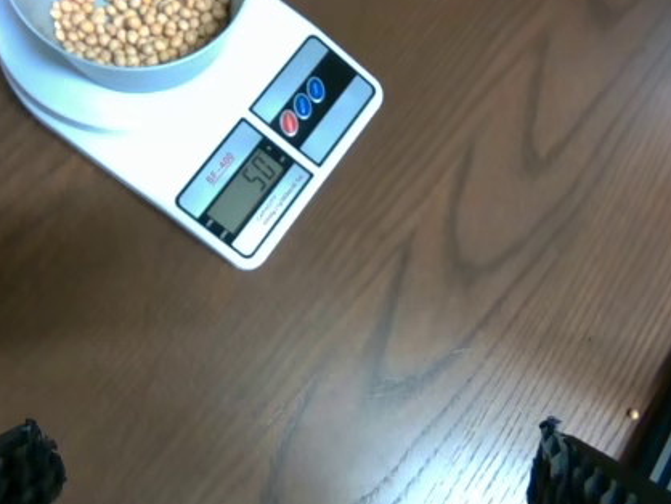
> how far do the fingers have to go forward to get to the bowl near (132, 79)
8.0 in
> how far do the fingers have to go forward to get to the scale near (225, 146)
9.5 in
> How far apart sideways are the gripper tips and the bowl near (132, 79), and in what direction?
3.2 in left
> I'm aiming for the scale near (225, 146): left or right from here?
left
